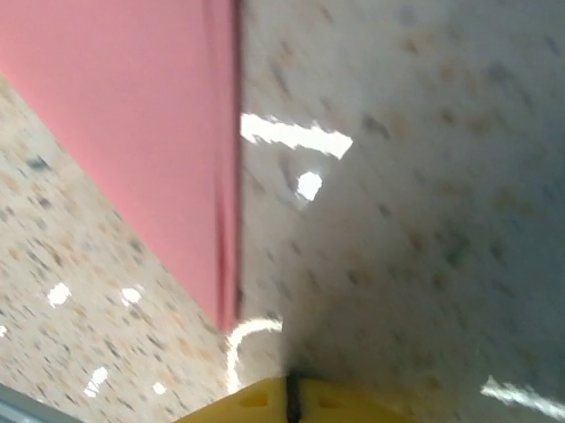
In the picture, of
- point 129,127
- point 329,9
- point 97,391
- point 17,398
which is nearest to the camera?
point 329,9

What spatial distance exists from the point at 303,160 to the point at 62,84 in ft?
0.146

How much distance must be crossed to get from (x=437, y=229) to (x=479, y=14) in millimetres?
28

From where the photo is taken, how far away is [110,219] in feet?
0.294

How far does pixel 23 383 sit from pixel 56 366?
2.8 centimetres

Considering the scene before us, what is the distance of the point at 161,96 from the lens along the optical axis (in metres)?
0.071

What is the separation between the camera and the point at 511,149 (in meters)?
0.054

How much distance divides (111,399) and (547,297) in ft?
0.390

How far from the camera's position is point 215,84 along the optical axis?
0.066 meters

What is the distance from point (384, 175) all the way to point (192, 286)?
4.7cm

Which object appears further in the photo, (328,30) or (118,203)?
(118,203)

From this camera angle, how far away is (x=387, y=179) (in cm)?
6.2

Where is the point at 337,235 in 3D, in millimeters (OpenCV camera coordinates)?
(9, 4, 70)

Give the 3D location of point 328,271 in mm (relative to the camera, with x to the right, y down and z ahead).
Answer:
(8, 10, 74)

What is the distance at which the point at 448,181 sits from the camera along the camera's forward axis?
5.9 centimetres

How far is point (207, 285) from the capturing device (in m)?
0.088

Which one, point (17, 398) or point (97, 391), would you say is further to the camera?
point (17, 398)

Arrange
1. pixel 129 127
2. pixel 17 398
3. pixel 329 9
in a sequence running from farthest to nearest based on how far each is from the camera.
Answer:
pixel 17 398, pixel 129 127, pixel 329 9

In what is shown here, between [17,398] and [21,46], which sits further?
[17,398]

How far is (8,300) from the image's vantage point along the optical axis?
0.124 m

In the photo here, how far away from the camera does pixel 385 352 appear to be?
0.078m

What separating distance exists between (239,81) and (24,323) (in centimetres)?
10.5

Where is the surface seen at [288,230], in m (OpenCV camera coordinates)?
(0.001, 0.003, 0.073)
